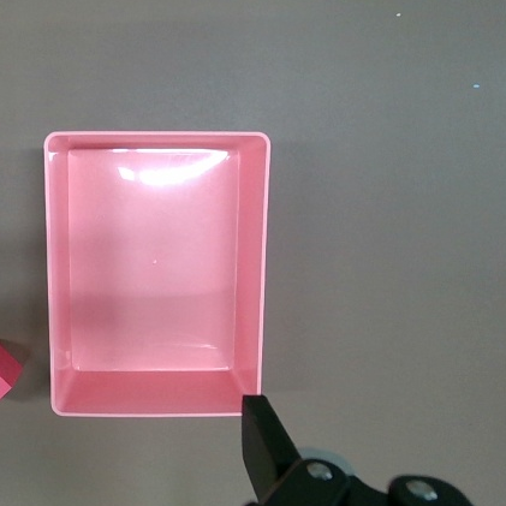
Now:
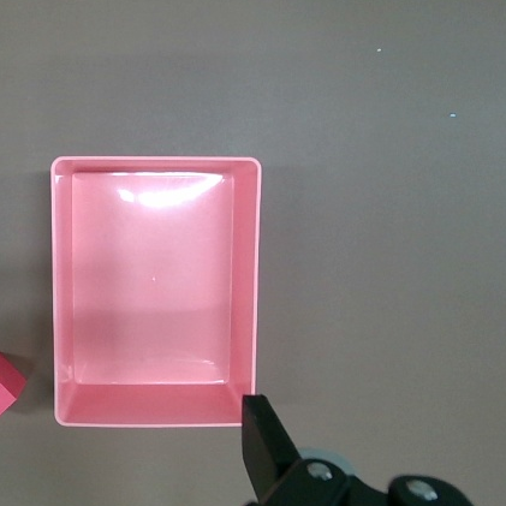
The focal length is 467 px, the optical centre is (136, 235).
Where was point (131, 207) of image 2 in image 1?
[131, 186]
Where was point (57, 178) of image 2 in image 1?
[51, 155]
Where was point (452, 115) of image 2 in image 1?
[475, 86]
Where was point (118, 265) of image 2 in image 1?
[117, 247]
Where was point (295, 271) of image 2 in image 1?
[303, 252]
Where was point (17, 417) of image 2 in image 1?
[12, 405]
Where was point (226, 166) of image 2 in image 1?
[232, 142]
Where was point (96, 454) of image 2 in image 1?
[96, 442]
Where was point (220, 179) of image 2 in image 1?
[225, 156]
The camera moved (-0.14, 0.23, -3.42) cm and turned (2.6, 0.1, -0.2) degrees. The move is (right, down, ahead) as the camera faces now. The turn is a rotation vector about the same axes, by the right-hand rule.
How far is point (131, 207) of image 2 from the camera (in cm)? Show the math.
Match in image 1: (131, 186)
Lens distortion: small
Corrected for the turn = (131, 186) rotated by (-2.6, -0.1, 0.2) degrees = (130, 207)
Disparity in x = 130 - 131 = -1 px, too small to triangulate
Depth ≈ 62.8 cm
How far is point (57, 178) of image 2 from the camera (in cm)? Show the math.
Match in image 1: (51, 155)
Lens distortion: small
Corrected for the turn = (51, 155) rotated by (-2.6, -0.1, 0.2) degrees = (51, 176)
Disparity in x = 51 - 57 = -6 px, too small to triangulate
Depth ≈ 54.9 cm
